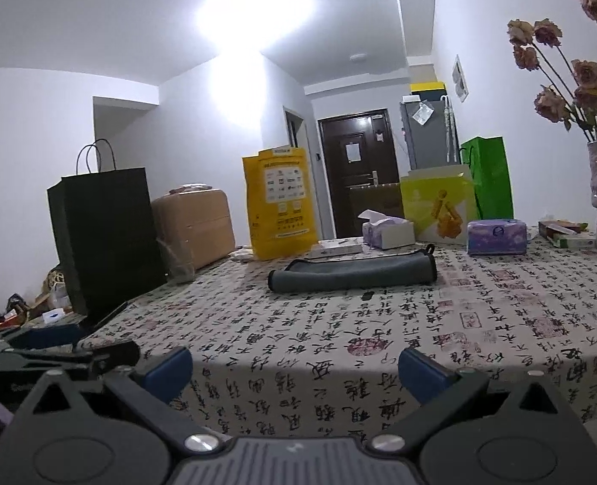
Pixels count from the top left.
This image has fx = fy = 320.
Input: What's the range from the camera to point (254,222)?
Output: Point (254,222) sits 0.93 meters from the camera.
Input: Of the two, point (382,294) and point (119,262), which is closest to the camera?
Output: Out of point (382,294) and point (119,262), closest to the camera is point (382,294).
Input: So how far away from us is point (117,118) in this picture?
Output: Point (117,118) is at a depth of 3.48 meters.
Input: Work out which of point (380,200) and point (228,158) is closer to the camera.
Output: From the camera's viewpoint, the closer of point (380,200) and point (228,158) is point (380,200).
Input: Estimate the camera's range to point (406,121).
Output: Point (406,121) has a depth from the camera of 3.16 meters.
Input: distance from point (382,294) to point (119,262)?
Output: The distance separating point (382,294) and point (119,262) is roughly 0.60 meters.
